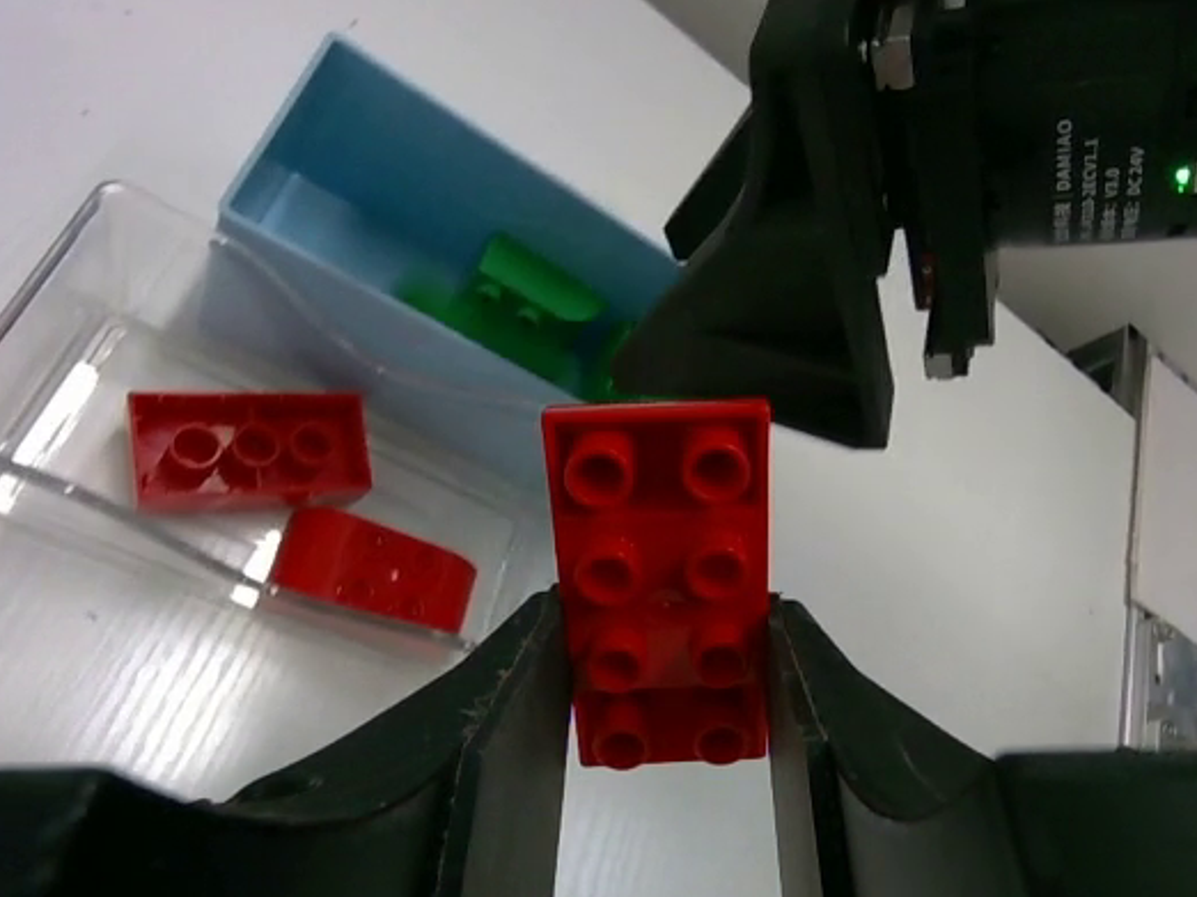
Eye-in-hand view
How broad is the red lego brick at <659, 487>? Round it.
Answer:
3 centimeters
